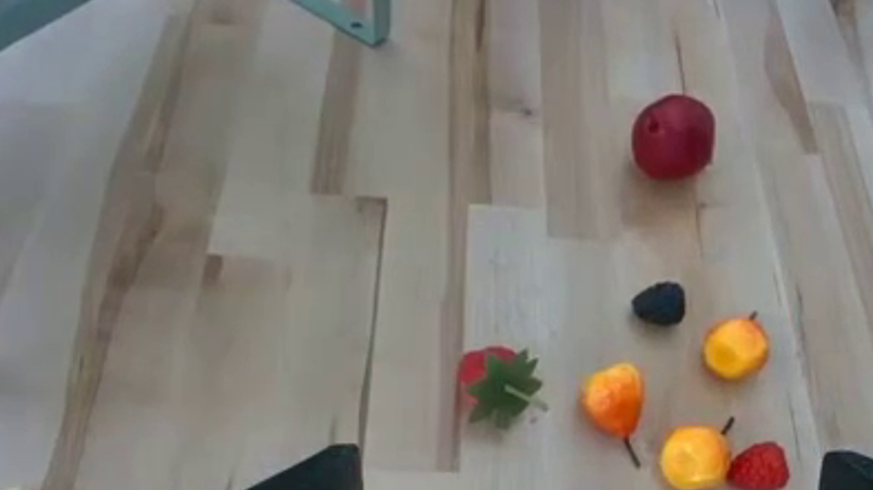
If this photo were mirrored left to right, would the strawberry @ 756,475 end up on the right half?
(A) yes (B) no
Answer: B
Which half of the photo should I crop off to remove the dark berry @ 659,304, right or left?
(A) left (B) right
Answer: B
